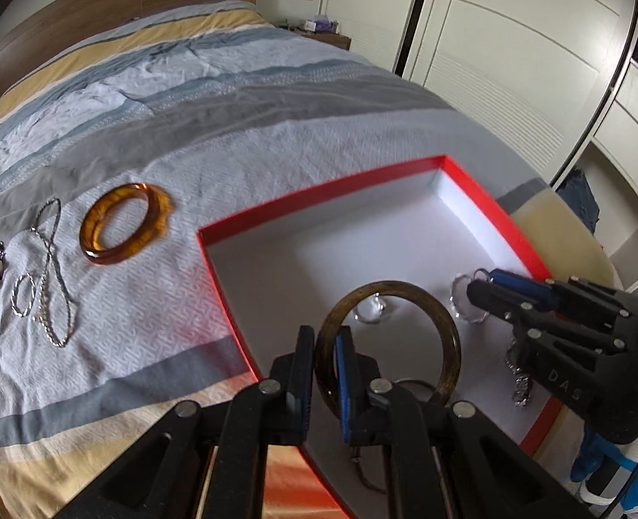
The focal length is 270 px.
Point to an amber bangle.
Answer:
[122, 226]

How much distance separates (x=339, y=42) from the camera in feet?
4.02

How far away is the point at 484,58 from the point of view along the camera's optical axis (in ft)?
2.31

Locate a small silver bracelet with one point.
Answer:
[23, 294]

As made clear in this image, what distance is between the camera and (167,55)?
1.642ft

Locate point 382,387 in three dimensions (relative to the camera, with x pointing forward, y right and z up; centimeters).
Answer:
(7.6, 2.0, -4.0)

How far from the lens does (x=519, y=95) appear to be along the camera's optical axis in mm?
668

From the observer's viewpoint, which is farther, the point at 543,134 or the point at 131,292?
the point at 543,134

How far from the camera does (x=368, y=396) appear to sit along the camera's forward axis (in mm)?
75

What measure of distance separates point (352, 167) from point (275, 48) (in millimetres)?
551

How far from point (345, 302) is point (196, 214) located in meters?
0.13

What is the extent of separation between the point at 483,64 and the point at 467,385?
1.18m

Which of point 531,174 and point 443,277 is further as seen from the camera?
point 531,174

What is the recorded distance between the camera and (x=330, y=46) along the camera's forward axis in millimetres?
572

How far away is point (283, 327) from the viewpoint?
14.8 cm

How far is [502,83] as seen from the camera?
699 millimetres

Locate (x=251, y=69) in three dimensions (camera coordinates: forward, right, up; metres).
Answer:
(0.400, -0.126, 0.348)

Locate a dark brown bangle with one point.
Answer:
(435, 310)

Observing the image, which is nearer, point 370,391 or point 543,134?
point 370,391

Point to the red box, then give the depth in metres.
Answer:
[324, 194], 0.166 metres

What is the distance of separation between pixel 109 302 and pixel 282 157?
17.9 cm

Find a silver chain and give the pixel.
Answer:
[49, 274]
